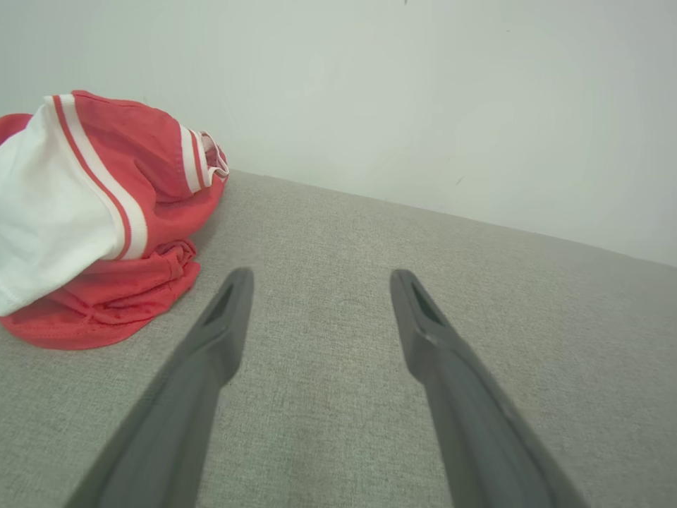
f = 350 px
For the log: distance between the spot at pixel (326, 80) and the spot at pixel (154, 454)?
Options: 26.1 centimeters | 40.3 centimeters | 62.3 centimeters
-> 62.3 centimeters
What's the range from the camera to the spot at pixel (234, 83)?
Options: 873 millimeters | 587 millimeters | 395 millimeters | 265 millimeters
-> 587 millimeters
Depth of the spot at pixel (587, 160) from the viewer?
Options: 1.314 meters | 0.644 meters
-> 0.644 meters
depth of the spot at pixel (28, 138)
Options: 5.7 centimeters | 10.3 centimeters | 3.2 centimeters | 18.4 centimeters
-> 18.4 centimeters
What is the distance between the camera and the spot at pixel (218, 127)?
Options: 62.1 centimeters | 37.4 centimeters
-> 62.1 centimeters
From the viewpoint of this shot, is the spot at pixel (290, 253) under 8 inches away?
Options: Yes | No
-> No
